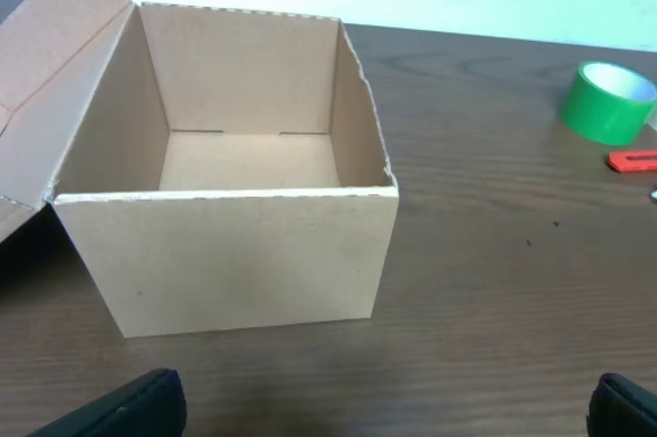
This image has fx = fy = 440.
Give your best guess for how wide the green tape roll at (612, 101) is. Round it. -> I'd say 8 cm.
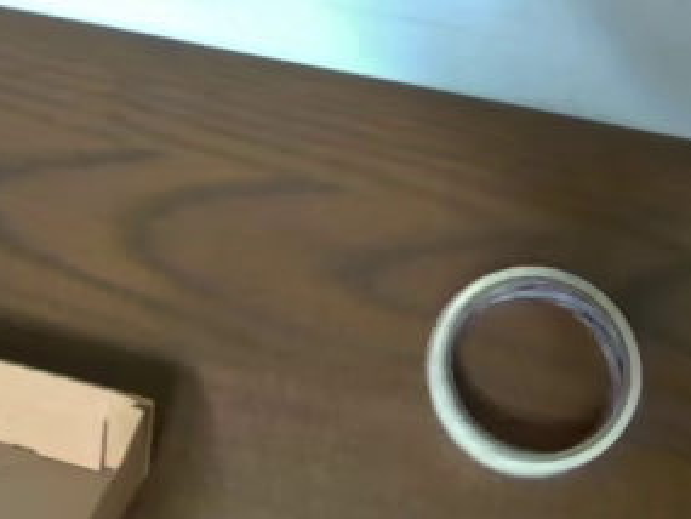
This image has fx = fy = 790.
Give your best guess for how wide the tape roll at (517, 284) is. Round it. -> I'd say 10 cm.
